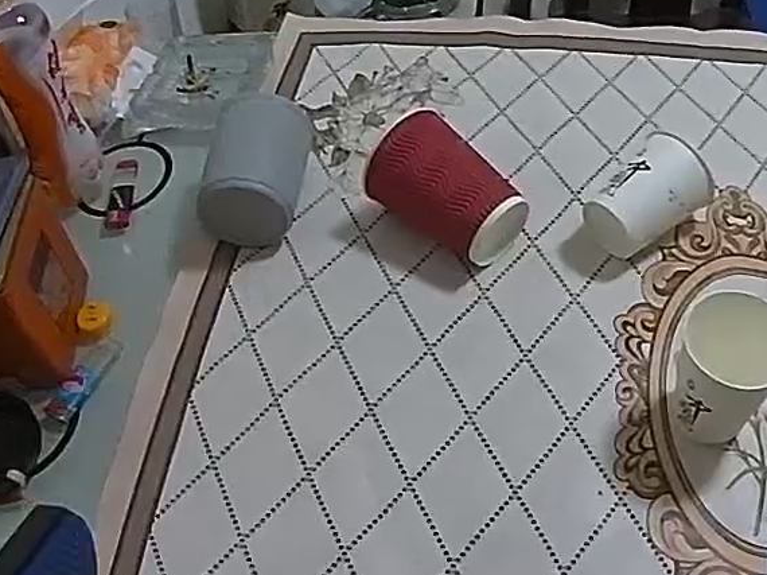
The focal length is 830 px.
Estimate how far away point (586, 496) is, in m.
0.503
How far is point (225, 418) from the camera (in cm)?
55.6
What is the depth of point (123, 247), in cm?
67.2
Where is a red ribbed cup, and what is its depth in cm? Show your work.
Pixel: (425, 174)
Edges: (383, 136), (504, 249)
Size in the image = sqrt((504 - 383)^2 + (249 - 136)^2) = 166 px
Actual size: about 12.3 cm
Distance from the camera = focal length * actual size / size in the image = 830 * 12.3 / 166 = 61.5 cm
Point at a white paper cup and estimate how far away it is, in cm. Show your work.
Pixel: (665, 186)
Edges: (601, 247), (696, 151)
Size in the image = sqrt((696 - 601)^2 + (247 - 151)^2) = 135 px
Actual size: about 10.3 cm
Distance from the camera = focal length * actual size / size in the image = 830 * 10.3 / 135 = 63.3 cm
